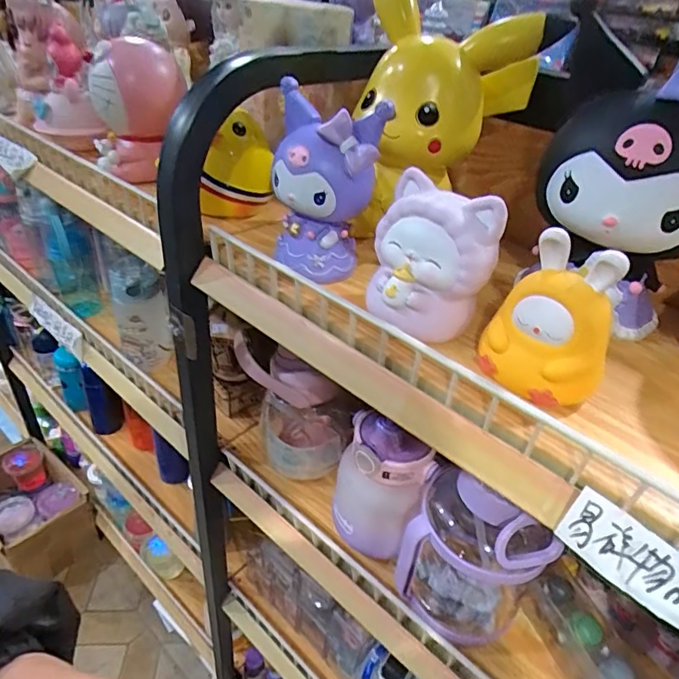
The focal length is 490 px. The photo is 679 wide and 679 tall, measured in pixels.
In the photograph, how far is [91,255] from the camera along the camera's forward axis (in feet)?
2.678

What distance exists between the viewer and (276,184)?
418 millimetres

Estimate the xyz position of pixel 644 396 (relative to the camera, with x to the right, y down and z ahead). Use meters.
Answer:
(0.225, 0.042, 0.364)

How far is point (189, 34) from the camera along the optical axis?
2.163 feet

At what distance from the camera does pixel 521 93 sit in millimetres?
475

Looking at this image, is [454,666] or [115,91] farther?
[115,91]

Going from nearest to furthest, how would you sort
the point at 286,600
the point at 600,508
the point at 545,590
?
the point at 600,508
the point at 545,590
the point at 286,600

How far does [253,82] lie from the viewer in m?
0.426

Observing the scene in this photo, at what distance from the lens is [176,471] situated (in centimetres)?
99.0

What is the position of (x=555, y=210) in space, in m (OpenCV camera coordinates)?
(0.171, -0.102, 0.389)

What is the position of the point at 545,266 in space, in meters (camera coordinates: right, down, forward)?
(0.139, -0.049, 0.331)

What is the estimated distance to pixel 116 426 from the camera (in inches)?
43.83

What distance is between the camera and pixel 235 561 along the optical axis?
0.894 meters

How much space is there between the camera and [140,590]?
4.243 feet

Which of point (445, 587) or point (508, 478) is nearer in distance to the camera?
point (508, 478)

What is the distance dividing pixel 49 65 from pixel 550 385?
0.798 m

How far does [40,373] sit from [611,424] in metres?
1.251

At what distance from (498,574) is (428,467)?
0.365ft

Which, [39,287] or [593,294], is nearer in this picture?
[593,294]

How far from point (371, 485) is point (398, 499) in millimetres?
31

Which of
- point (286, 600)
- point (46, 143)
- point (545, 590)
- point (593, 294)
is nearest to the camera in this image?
point (593, 294)

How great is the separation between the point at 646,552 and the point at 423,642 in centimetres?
29.7

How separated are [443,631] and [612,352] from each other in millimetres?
303
